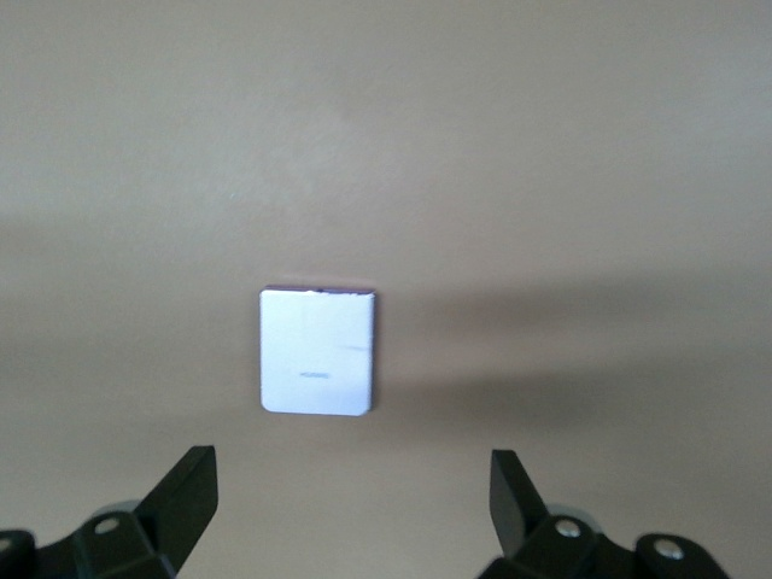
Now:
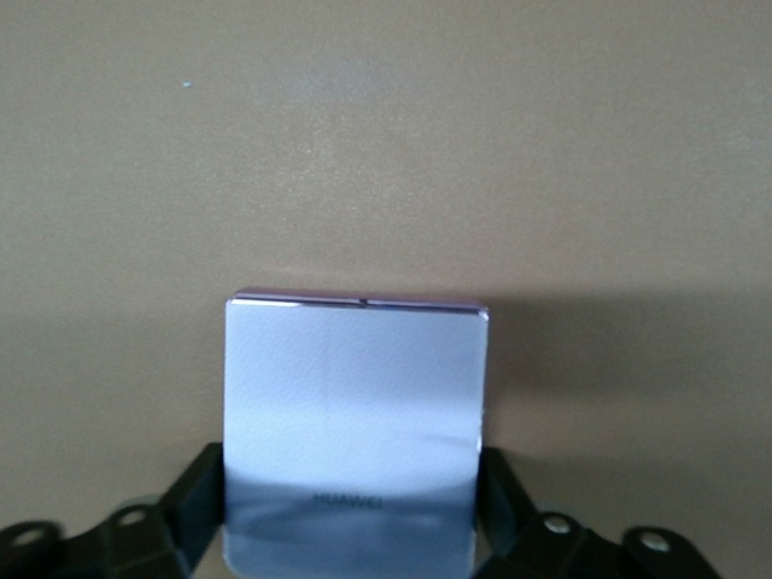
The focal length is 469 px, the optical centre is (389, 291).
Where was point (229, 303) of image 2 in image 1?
[262, 292]
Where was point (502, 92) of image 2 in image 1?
[380, 189]
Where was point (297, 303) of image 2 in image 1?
[292, 291]
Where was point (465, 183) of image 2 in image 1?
[366, 232]
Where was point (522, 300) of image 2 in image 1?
[397, 284]
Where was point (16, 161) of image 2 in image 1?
[151, 230]
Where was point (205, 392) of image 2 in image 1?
[251, 336]
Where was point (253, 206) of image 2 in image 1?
[269, 246]
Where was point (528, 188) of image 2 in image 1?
[396, 232]
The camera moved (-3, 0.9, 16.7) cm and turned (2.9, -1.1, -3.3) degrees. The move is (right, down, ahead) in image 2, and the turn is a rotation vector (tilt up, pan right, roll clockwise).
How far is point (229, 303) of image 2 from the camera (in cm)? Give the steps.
Same point in image 1: (262, 292)
Lens distortion: small
Without the rotation = (262, 292) rotated by (-2.9, 1.1, 3.3) degrees = (271, 309)
Shift in x = 271 - 229 = 42 px
Pixels from centre = 271 - 389 = -118 px
Depth = (focal length * move right - pixels from centre * move ahead) / shift = (469 * (-3) - (-118) * 16.7) / 42 = (-1407 - (-1970.6)) / 42 = 563.6 / 42 = 13.4 cm
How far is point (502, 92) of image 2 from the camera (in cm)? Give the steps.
Same point in image 1: (380, 189)
Lens distortion: small
Without the rotation = (380, 189) rotated by (-2.9, 1.1, 3.3) degrees = (394, 214)
Shift in y = 214 - 92 = 122 px
Pixels from centre = 214 - 291 = -77 px
Depth = (focal length * move down - pixels from centre * move ahead) / shift = (469 * 0.9 - (-77) * 16.7) / 122 = (422.1 - (-1285.9)) / 122 = 1708 / 122 = 14.0 cm
